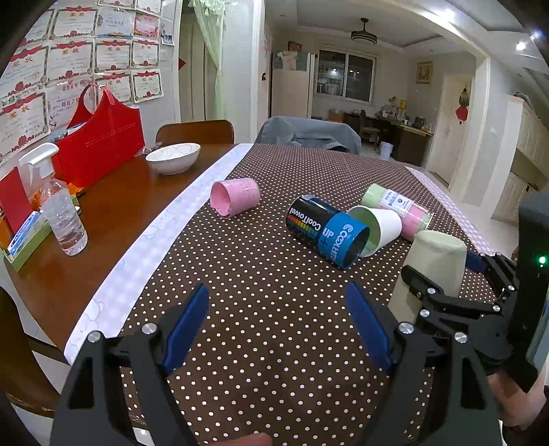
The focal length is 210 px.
In the image, the pink cup at pixel (231, 197) is, relative to the red bag at pixel (109, 138), on the right.
Moving the cloth at pixel (300, 132) over to the red bag at pixel (109, 138) requires a horizontal shift in the frame to the left.
the depth move for the pink cup at pixel (231, 197) to reach the red bag at pixel (109, 138), relative to the camera, is farther
